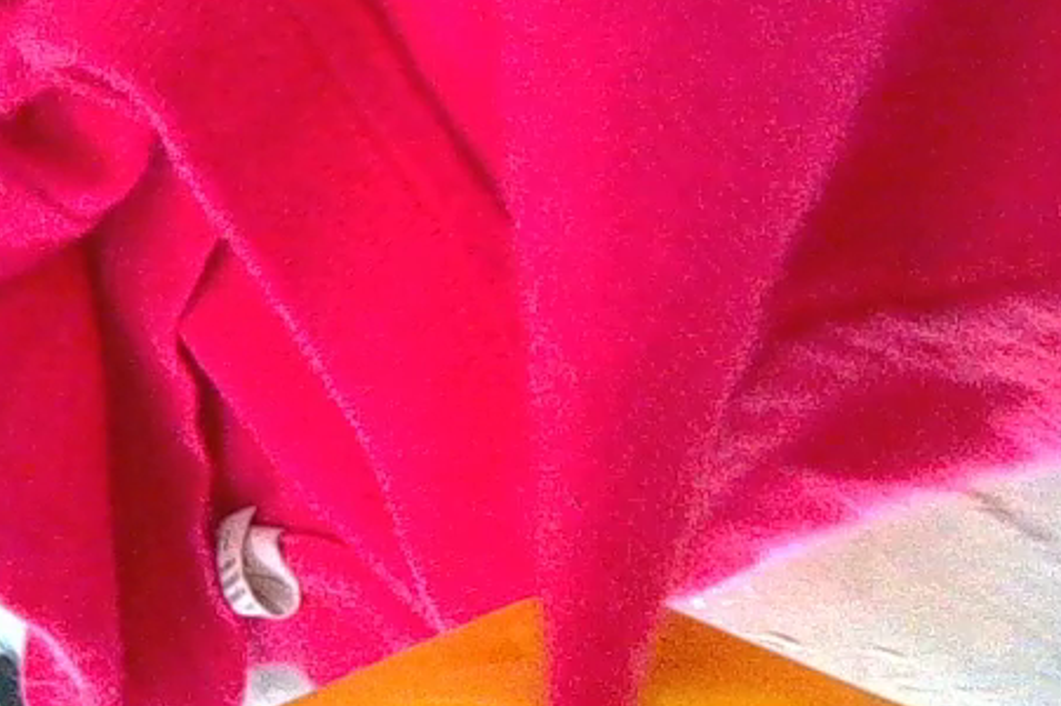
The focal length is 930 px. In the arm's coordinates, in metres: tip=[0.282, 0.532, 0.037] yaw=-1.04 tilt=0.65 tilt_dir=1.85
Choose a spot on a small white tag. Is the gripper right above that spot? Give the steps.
Small white tag: pixel (259, 587)
Going straight down, the gripper lands at: (697, 542)
Offset right in the picture ≈ -0.077 m
Offset up in the picture ≈ -0.031 m
Picture right, in the arm's axes = (cos(yaw), sin(yaw)) = (cos(-1.04), sin(-1.04)) = (0.506, -0.862)
Picture up, in the arm's axes = (-sin(yaw), cos(yaw)) = (0.862, 0.506)
Move = offset right × picture right + offset up × picture up = -0.077 × (0.506, -0.862) + (-0.031) × (0.862, 0.506) = (-0.066, 0.051) m
New position = tip + move = (0.282, 0.532) + (-0.066, 0.051) = (0.216, 0.583) m
Length of the move = √((-0.066)² + 0.051²) = 0.083 m
Lined up (within 0.02 m)? 0.083 ≥ 0.02, so no
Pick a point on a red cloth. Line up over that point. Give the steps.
Red cloth: pixel (636, 154)
Going straight down, the gripper lands at: (697, 542)
Offset right in the picture ≈ -0.002 m
Offset up in the picture ≈ 0.048 m
Picture right, in the arm's axes = (cos(yaw), sin(yaw)) = (cos(-1.04), sin(-1.04)) = (0.506, -0.862)
Picture up, in the arm's axes = (-sin(yaw), cos(yaw)) = (0.862, 0.506)
Move = offset right × picture right + offset up × picture up = -0.002 × (0.506, -0.862) + 0.048 × (0.862, 0.506) = (0.040, 0.026) m
New position = tip + move = (0.282, 0.532) + (0.040, 0.026) = (0.322, 0.558) m
Length of the move = √(0.040² + 0.026²) = 0.048 m
Lined up already (within 0.02 m)? 0.048 ≥ 0.02, so no
